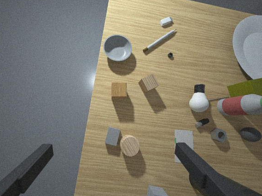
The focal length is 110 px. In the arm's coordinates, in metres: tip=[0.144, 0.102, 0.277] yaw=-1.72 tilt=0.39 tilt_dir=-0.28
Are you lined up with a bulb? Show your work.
Bulb: at (199, 99)
Where the gripper would land: (111, 127)
Gap right in the picture ~ 0.230 m
Gap up in the picture ~ 0.074 m
Picture right, in the arm's axes = (cos(yaw), sin(yaw)) = (cos(-1.72), sin(-1.72)) = (-0.149, -0.989)
Picture up, in the arm's axes = (-sin(yaw), cos(yaw)) = (0.989, -0.149)
Move = gap right * picture right + gap up * picture up = 0.230 * (-0.149, -0.989) + 0.074 * (0.989, -0.149) = (0.039, -0.238) m
Target = tip + move = (0.144, 0.102) + (0.039, -0.238) = (0.183, -0.136) m
Length of the move = sqrt(0.039**2 + (-0.238)**2) = 0.241 m
Lined up (within 0.02 m)? 0.241 >= 0.02, so no
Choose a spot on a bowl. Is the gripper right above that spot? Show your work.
Bowl: at (117, 47)
Where the gripper would land: (111, 127)
Gap right in the picture ~ 0.017 m
Gap up in the picture ~ 0.232 m
Picture right, in the arm's axes = (cos(yaw), sin(yaw)) = (cos(-1.72), sin(-1.72)) = (-0.149, -0.989)
Picture up, in the arm's axes = (-sin(yaw), cos(yaw)) = (0.989, -0.149)
Move = gap right * picture right + gap up * picture up = 0.017 * (-0.149, -0.989) + 0.232 * (0.989, -0.149) = (0.227, -0.051) m
Target = tip + move = (0.144, 0.102) + (0.227, -0.051) = (0.371, 0.051) m
Length of the move = sqrt(0.227**2 + (-0.051)**2) = 0.233 m
Lined up (within 0.02 m)? 0.233 >= 0.02, so no
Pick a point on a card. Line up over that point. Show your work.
Card: at (183, 138)
Where the gripper would land: (111, 127)
Gap right in the picture ~ 0.203 m
Gap up in the picture ~ -0.031 m
Picture right, in the arm's axes = (cos(yaw), sin(yaw)) = (cos(-1.72), sin(-1.72)) = (-0.149, -0.989)
Picture up, in the arm's axes = (-sin(yaw), cos(yaw)) = (0.989, -0.149)
Move = gap right * picture right + gap up * picture up = 0.203 * (-0.149, -0.989) + (-0.031) * (0.989, -0.149) = (-0.061, -0.196) m
Target = tip + move = (0.144, 0.102) + (-0.061, -0.196) = (0.083, -0.094) m
Length of the move = sqrt((-0.061)**2 + (-0.196)**2) = 0.205 m
Already lined up (within 0.02 m)? 0.205 >= 0.02, so no
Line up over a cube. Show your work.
Cube: at (119, 90)
Where the gripper would land: (111, 127)
Gap right in the picture ~ 0.019 m
Gap up in the picture ~ 0.091 m
Picture right, in the arm's axes = (cos(yaw), sin(yaw)) = (cos(-1.72), sin(-1.72)) = (-0.149, -0.989)
Picture up, in the arm's axes = (-sin(yaw), cos(yaw)) = (0.989, -0.149)
Move = gap right * picture right + gap up * picture up = 0.019 * (-0.149, -0.989) + 0.091 * (0.989, -0.149) = (0.087, -0.032) m
Target = tip + move = (0.144, 0.102) + (0.087, -0.032) = (0.231, 0.070) m
Length of the move = sqrt(0.087**2 + (-0.032)**2) = 0.093 m
Already lined up (within 0.02 m)? 0.093 >= 0.02, so no
